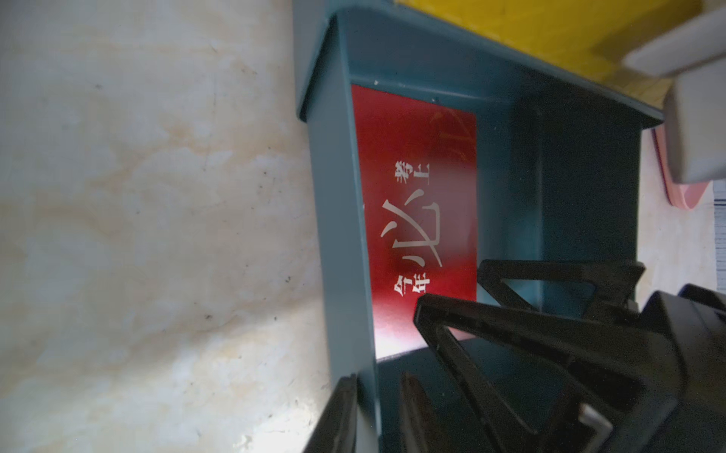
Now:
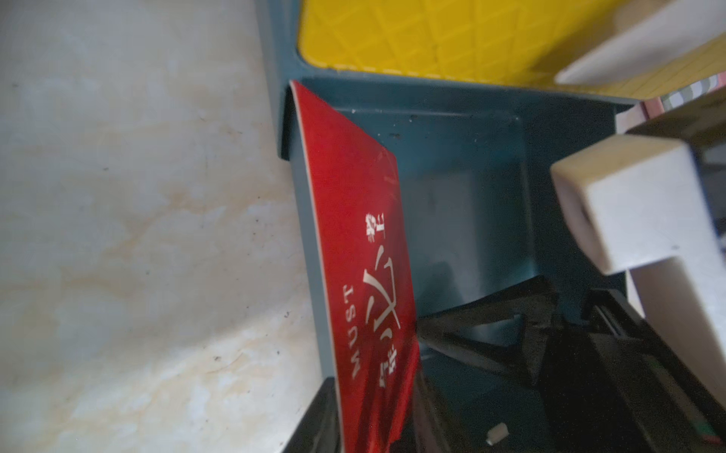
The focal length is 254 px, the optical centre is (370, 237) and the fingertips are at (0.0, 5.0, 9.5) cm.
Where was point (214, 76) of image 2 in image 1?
[232, 7]
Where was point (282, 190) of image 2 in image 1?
[295, 144]
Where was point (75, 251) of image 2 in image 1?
[55, 176]
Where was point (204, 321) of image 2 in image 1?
[197, 275]
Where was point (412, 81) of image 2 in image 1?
[468, 38]
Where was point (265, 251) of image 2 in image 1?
[271, 207]
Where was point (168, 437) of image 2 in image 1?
[147, 397]
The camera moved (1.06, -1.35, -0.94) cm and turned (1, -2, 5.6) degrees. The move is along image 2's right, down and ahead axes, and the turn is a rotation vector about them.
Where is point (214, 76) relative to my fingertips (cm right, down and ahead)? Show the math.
In image 1: (232, 7)
Lens distortion: small
Corrected for the turn = (232, 7) rotated by (-1, 2, -5.6) degrees = (225, 33)
Parallax in y = 33 - 76 = -43 px
Pixels from centre = 33 - 237 = -204 px
Depth = (focal length * move down - pixels from centre * move ahead) / parallax = (254 * (-1.35) - (-204) * (-0.94)) / (-43) = (-342.9 - 191.76) / (-43) = -534.66 / (-43) = 12.4 cm
Right of the camera ~ -7.6 cm
Down from the camera ~ -7.4 cm
From the fingertips = (right, down, depth) - fingertips = (-7.6, -7.4, 12.4) - (0.0, 5.0, 9.5) = (-7.6, -12.4, 2.9) cm
Between the fingers? no
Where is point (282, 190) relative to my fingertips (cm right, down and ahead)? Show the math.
In image 1: (295, 144)
Lens distortion: small
Corrected for the turn = (295, 144) rotated by (-1, 2, -5.6) degrees = (297, 157)
Parallax in y = 157 - 190 = -33 px
Pixels from centre = 157 - 237 = -80 px
Depth = (focal length * move down - pixels from centre * move ahead) / parallax = (254 * (-1.35) - (-80) * (-0.94)) / (-33) = (-342.9 - 75.2) / (-33) = -418.1 / (-33) = 12.7 cm
Right of the camera = (x - centre x) * depth / focal length = (282 - 370) * 12.7 / 254 = -4.4 cm
Down from the camera = (y - centre y) * depth / focal length = (190 - 237) * 12.7 / 254 = -2.4 cm
From the fingertips = (right, down, depth) - fingertips = (-4.4, -2.4, 12.7) - (0.0, 5.0, 9.5) = (-4.4, -7.4, 3.2) cm
Between the fingers? no
